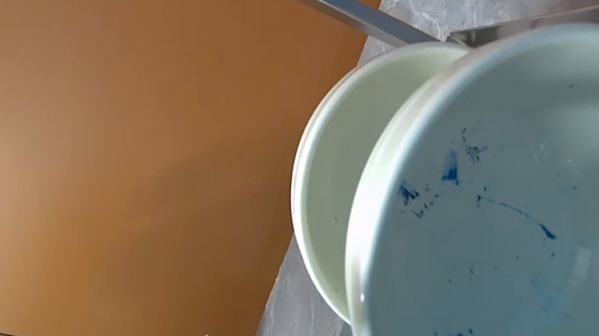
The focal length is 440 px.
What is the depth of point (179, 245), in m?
0.62
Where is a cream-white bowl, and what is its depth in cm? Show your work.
Location: (359, 104)
Edge pixels: (307, 269), (405, 46)
Span in the image = √((405 - 307)² + (269 - 46)²) = 244 px
Physical span ≈ 8.7 cm
Distance from the camera = focal length · physical span / span in the image = 440 · 8.7 / 244 = 15.7 cm
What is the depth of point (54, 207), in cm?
57.5
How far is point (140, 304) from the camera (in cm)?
61.7
